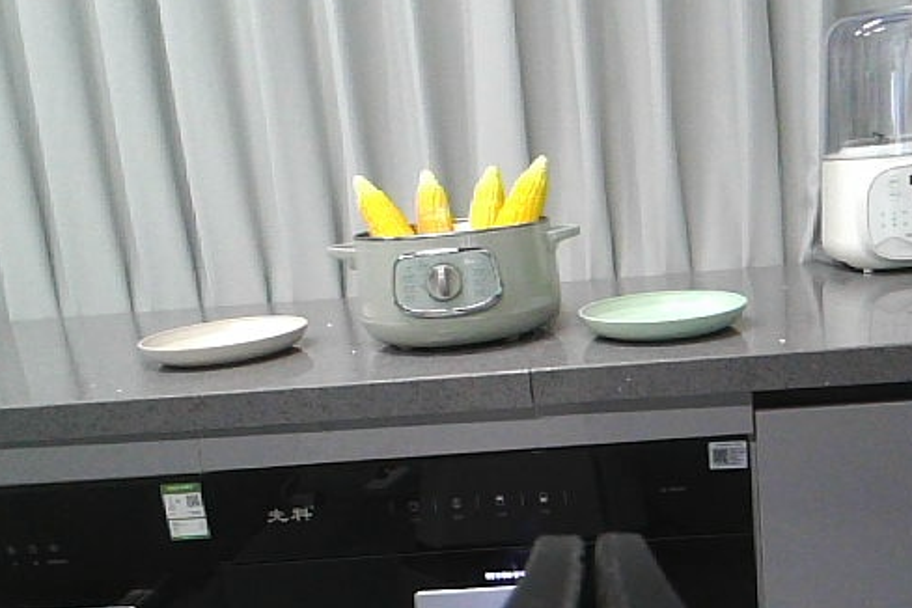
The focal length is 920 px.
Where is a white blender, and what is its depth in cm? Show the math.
Location: (896, 142)
Edges: (896, 8), (896, 269)
Apparent span = 269 - 8 = 261 px
Actual span ≈ 36.9 cm
Distance = focal length * actual span / apparent span = 920 * 36.9 / 261 = 130.1 cm
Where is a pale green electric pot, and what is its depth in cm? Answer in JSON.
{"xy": [454, 286], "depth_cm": 102.5}
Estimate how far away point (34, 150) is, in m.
1.588
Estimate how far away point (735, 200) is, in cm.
155.1
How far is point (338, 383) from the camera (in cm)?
97.8
